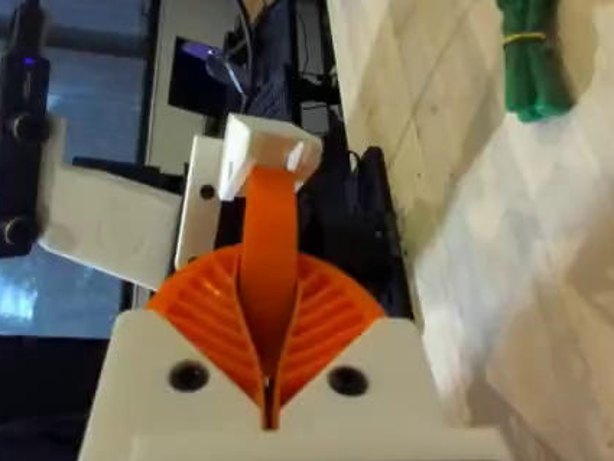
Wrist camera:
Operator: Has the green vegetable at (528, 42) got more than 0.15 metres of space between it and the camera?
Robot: Yes.
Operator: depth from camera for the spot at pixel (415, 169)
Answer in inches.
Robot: Its depth is about 17.7 inches.
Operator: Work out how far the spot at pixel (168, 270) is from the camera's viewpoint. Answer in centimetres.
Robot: About 30.2 centimetres from the camera.
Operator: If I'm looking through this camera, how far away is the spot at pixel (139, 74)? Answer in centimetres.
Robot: That's 229.8 centimetres.
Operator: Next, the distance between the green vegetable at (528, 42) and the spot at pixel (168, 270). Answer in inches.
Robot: My estimate is 9.4 inches.
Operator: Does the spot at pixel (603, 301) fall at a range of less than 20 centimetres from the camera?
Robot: No.
